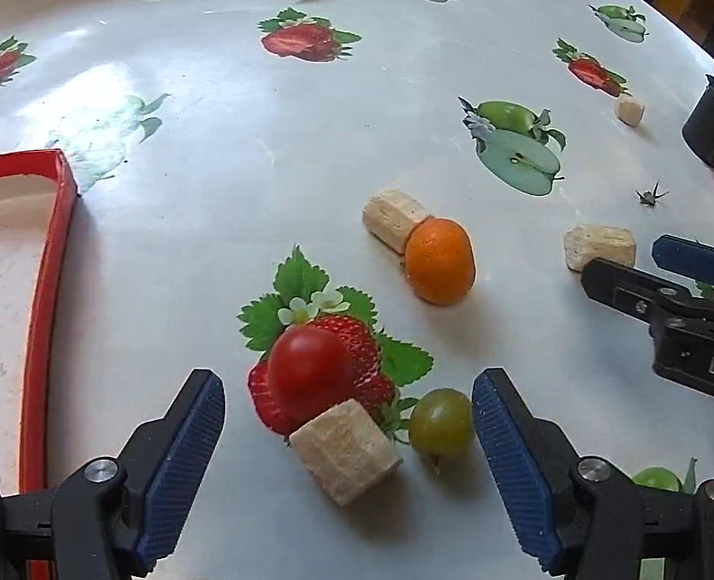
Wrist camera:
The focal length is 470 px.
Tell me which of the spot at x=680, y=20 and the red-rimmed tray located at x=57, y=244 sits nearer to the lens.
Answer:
The red-rimmed tray located at x=57, y=244
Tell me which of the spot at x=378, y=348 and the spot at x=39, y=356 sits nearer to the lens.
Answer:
The spot at x=39, y=356
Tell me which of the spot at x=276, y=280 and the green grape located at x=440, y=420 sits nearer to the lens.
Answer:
The green grape located at x=440, y=420
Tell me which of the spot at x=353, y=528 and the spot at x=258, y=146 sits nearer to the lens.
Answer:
The spot at x=353, y=528
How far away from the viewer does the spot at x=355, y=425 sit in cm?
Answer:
Around 15.2 cm
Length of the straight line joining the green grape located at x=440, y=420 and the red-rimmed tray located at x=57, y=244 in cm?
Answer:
Around 17.5 cm
